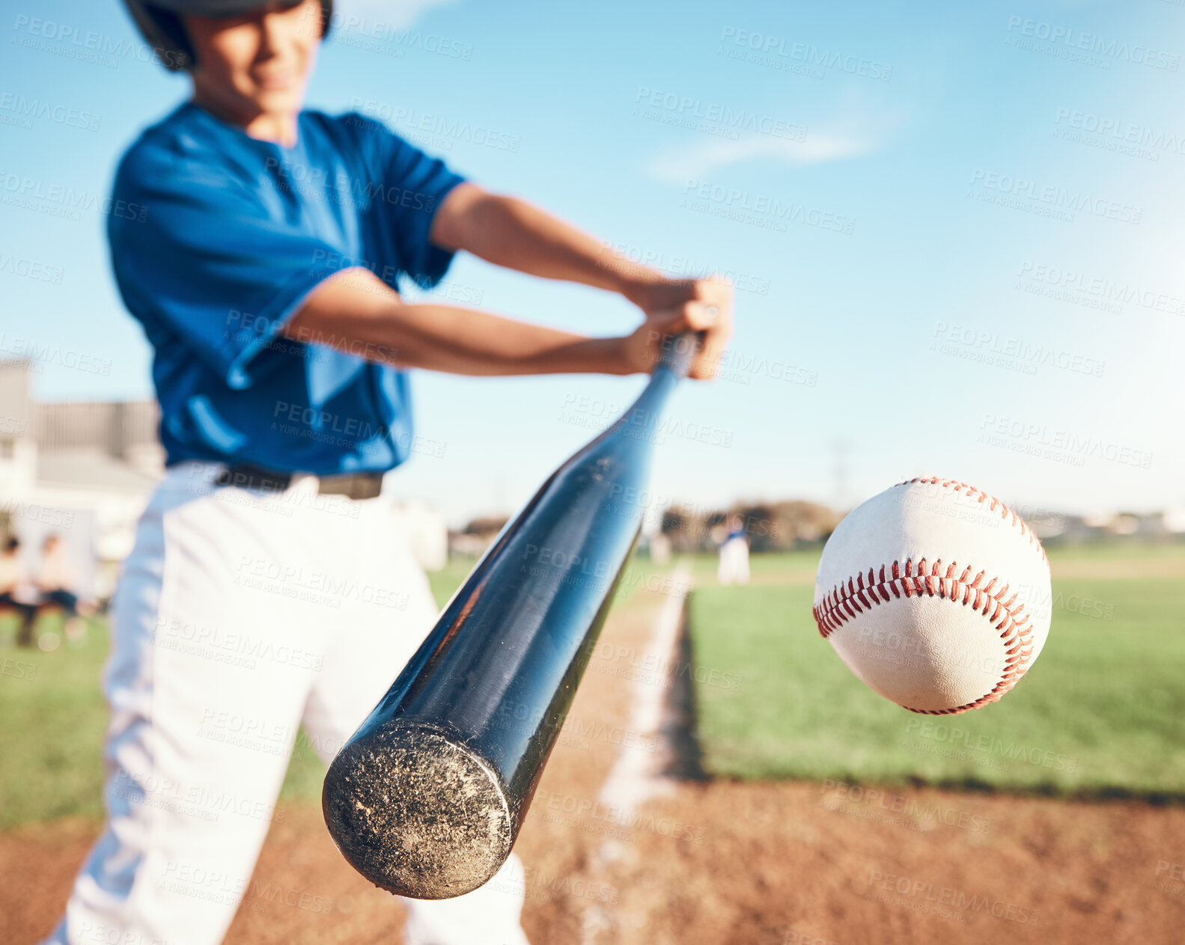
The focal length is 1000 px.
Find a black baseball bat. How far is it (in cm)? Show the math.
Location: (497, 675)
Opposite edges: (378, 884), (691, 334)
Apparent size = √((691 - 378)² + (884 - 334)²) = 633 px
Physical size ≈ 44.6 cm
Distance from the camera = focal length × physical size / apparent size = 1000 × 44.6 / 633 = 70.5 cm
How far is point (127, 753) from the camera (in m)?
1.031
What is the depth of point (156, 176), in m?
1.044
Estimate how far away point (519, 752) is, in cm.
68.7
